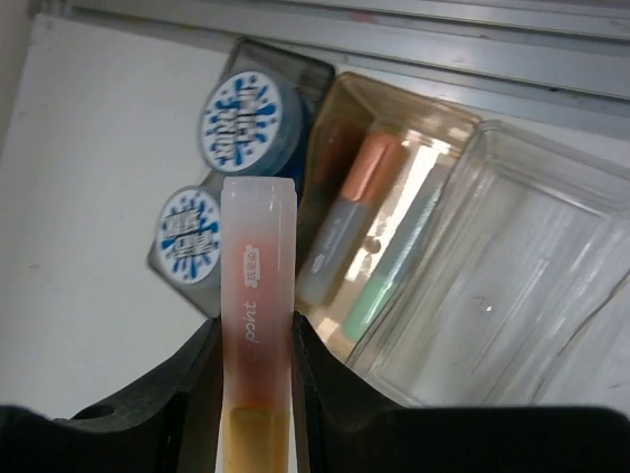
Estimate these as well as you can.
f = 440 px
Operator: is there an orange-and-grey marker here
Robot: Yes
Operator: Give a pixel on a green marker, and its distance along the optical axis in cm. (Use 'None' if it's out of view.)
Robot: (399, 272), 26 centimetres
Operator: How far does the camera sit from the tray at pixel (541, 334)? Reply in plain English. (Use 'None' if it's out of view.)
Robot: The camera is 24 centimetres from the tray at pixel (541, 334).
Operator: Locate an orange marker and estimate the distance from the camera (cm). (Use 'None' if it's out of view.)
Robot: (251, 277), 13 centimetres
